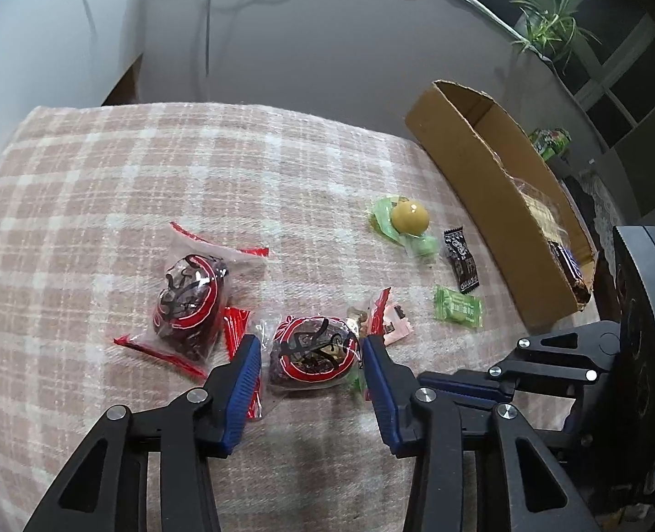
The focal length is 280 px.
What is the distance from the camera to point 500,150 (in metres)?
0.317

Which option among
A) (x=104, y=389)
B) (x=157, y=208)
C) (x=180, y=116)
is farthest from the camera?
(x=180, y=116)

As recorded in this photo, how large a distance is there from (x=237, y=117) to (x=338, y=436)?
0.226m

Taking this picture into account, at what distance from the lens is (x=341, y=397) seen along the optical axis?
0.139 meters

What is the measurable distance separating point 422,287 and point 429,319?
0.023 meters

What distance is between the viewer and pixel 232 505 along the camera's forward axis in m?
0.094

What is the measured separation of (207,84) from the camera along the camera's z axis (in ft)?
1.626

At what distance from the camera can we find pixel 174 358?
0.347ft

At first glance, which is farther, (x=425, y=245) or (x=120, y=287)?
(x=425, y=245)

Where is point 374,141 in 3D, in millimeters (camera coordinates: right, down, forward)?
(44, -113, 235)

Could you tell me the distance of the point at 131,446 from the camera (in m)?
0.051

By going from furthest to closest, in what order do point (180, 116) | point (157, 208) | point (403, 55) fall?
1. point (403, 55)
2. point (180, 116)
3. point (157, 208)

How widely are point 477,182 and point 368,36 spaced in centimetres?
45.7

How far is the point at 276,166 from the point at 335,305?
0.332 ft

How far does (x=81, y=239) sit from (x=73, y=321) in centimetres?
4.9

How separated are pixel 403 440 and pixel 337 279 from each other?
0.111 metres

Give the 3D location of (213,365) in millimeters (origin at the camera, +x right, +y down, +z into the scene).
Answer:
(-56, 49, 124)

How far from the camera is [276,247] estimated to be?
16.0 cm

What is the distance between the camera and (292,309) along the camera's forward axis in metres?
0.150

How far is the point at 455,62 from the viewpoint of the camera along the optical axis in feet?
1.584

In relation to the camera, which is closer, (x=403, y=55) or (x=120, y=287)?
(x=120, y=287)

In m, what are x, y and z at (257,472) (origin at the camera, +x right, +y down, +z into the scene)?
(-0.032, 0.101, 0.107)

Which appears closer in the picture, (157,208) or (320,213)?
(157,208)
